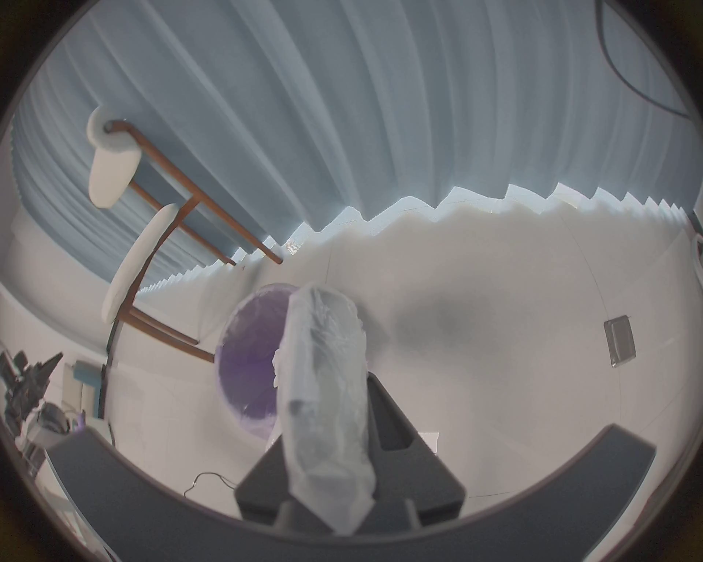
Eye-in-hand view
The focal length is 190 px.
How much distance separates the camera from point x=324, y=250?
Around 66.8 cm.
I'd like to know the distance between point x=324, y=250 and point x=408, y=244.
About 29.1 cm, straight-line.
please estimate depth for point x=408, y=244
I'd estimate 55.5 cm.
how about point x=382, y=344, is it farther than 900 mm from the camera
No.
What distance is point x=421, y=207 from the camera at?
Depth: 60.8 cm.
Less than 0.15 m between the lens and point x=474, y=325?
No.
